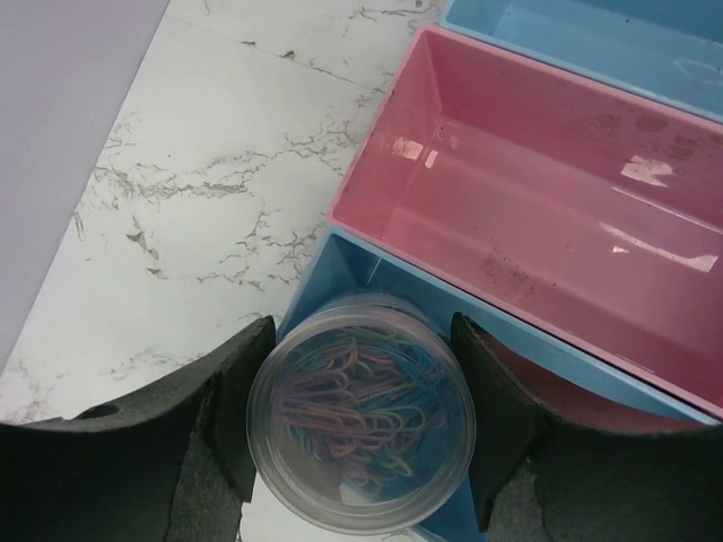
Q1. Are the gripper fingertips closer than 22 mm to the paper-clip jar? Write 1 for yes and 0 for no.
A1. 0

